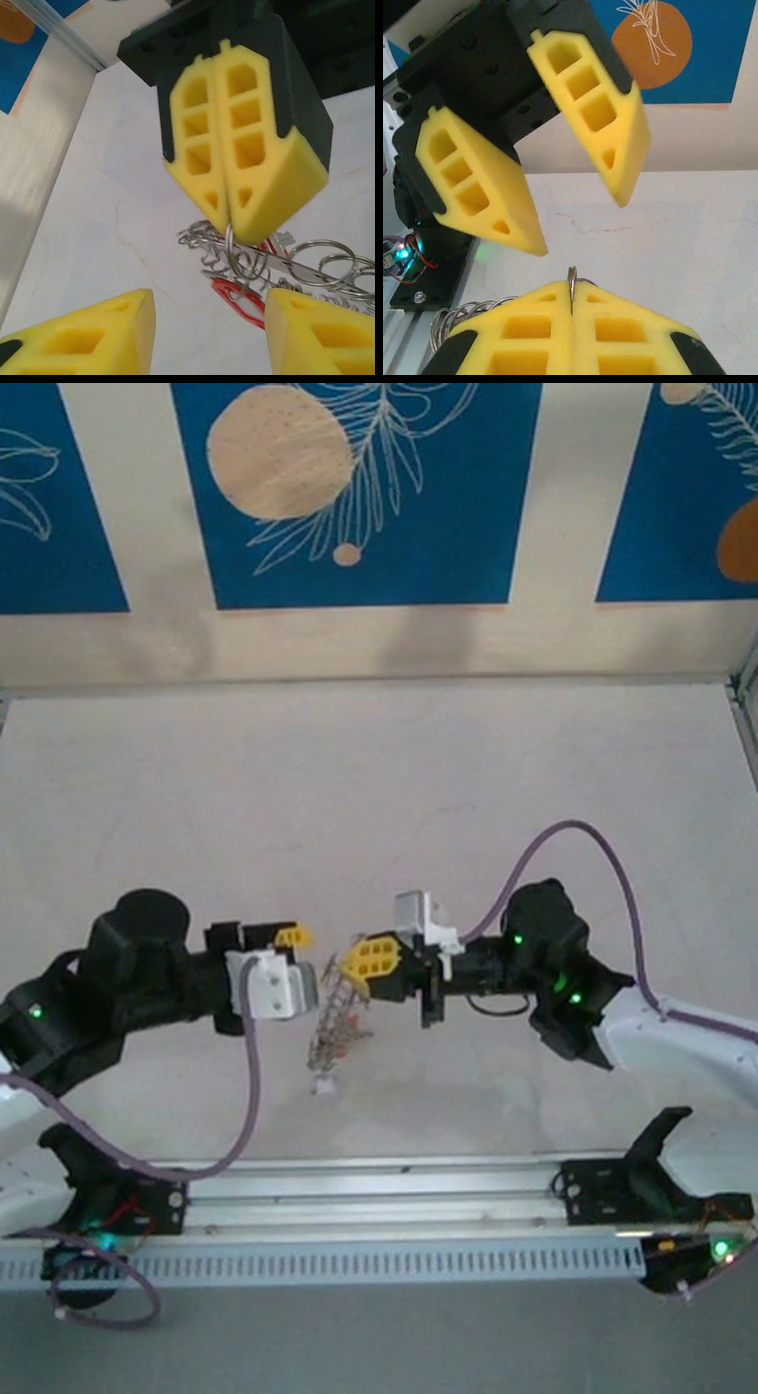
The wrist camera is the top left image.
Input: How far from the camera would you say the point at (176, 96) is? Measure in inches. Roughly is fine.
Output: 5 in.
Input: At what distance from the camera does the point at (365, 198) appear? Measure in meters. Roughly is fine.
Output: 0.30 m.
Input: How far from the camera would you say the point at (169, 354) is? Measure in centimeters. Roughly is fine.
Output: 35 cm.
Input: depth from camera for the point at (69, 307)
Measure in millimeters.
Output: 485 mm.
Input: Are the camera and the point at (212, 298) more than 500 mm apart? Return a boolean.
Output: False
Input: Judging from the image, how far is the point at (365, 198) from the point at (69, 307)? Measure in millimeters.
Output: 425 mm.
